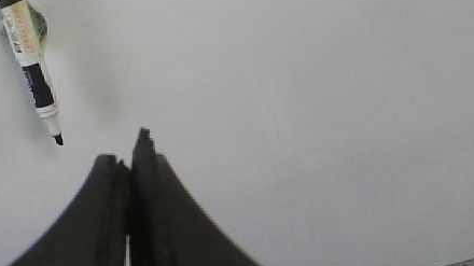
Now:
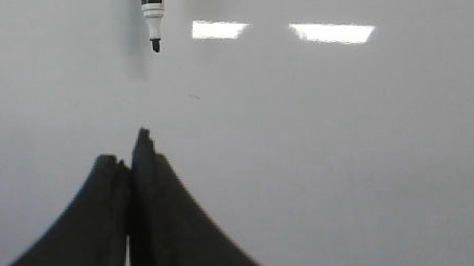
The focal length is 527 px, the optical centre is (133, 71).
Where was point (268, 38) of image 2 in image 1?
[159, 96]
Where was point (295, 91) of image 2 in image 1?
[191, 136]
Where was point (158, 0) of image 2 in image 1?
[50, 101]
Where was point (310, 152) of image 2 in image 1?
[212, 182]
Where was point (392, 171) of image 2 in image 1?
[281, 180]
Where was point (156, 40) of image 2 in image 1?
[58, 136]
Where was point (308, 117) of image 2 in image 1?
[205, 155]
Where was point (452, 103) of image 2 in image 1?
[323, 114]
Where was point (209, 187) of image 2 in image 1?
hidden
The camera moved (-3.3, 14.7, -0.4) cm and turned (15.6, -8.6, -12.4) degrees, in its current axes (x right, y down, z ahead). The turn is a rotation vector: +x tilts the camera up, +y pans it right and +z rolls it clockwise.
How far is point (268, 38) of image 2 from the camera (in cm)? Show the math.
In image 1: (159, 96)
Lens distortion: small
Without the rotation = (159, 96) rotated by (-15.6, 8.6, 12.4) degrees = (220, 261)
Parallax in y = 261 - 38 = 223 px
Pixels from centre = 261 - 71 = 190 px
Depth = (focal length · move down - pixels from centre · move ahead) / parallax = (527 · 14.7 - 190 · (-0.4)) / 223 = (7746.9 - (-76)) / 223 = 7822.9 / 223 = 35.1 cm
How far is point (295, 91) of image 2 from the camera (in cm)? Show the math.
In image 1: (191, 136)
Lens distortion: small
Without the rotation = (191, 136) rotated by (-15.6, 8.6, 12.4) degrees = (247, 316)
Parallax in y = 316 - 91 = 225 px
Pixels from centre = 316 - 71 = 245 px
Depth = (focal length · move down - pixels from centre · move ahead) / parallax = (527 · 14.7 - 245 · (-0.4)) / 225 = (7746.9 - (-98)) / 225 = 7844.9 / 225 = 34.9 cm
